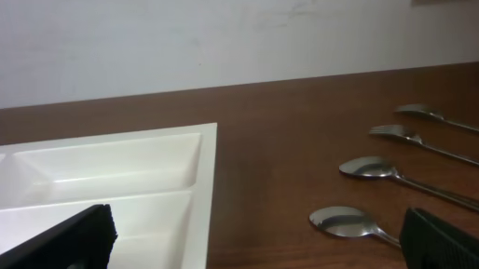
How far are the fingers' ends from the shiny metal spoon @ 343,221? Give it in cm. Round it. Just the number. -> 24
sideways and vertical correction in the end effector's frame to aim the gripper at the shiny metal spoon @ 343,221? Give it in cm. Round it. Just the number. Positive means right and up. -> [9, -16]
